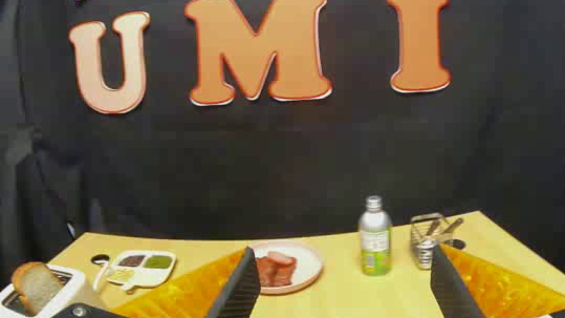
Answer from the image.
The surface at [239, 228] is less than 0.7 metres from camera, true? No
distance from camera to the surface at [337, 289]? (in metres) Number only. 0.616
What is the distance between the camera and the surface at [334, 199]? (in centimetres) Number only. 89.7
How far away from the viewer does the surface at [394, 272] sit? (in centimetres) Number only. 63.7
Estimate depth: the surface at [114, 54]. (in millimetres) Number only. 860
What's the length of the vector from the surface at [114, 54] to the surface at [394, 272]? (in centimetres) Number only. 94.5
